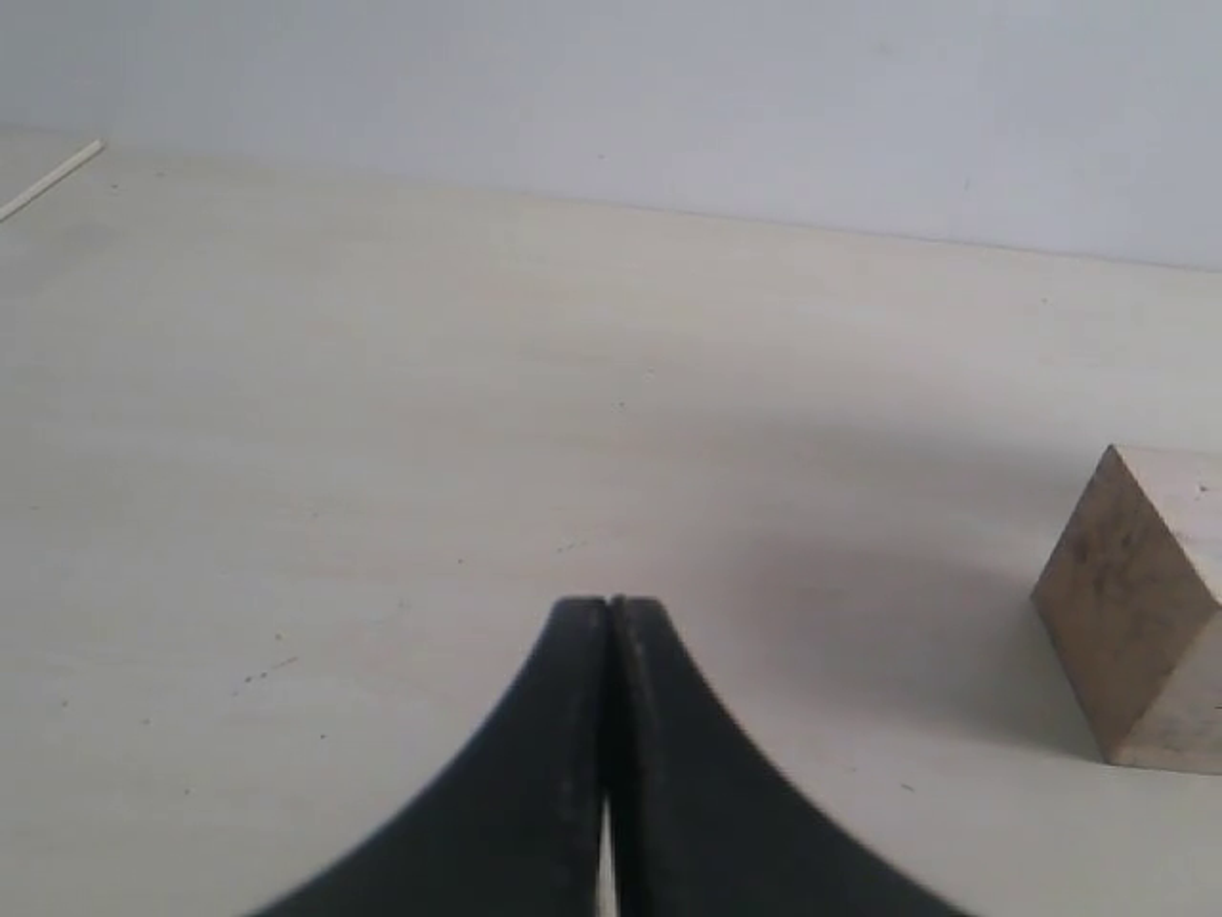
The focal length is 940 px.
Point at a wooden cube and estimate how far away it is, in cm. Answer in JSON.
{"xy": [1135, 610], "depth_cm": 30.6}
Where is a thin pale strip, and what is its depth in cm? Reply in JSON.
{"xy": [56, 176], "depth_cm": 61.9}
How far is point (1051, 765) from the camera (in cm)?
30.8
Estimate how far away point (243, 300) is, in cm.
51.0
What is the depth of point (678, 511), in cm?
39.7
